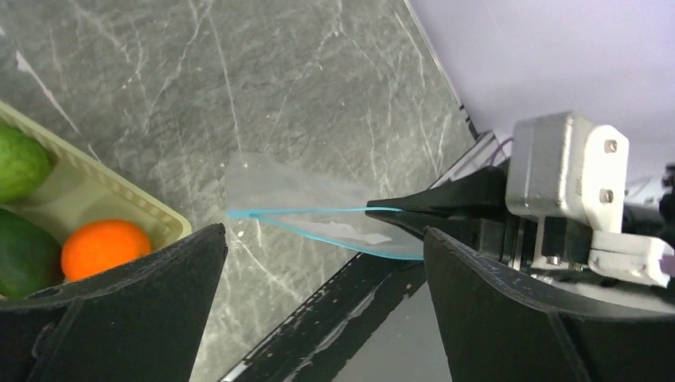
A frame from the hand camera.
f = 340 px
To put the basket near (83,195) at the food near (31,274), which way in the frame must it move? Answer with up or down.
Answer: Down
From the gripper's fingertips, is the orange near (108,243) farther than 670 millimetres away in a straight line? Yes or no?
Answer: No
Please indicate whether the robot's gripper is to the left or right of the basket near (83,195) in the image.
Answer: Right
Is the gripper to the right or left of the food near (31,274) in the image?
Answer: Right
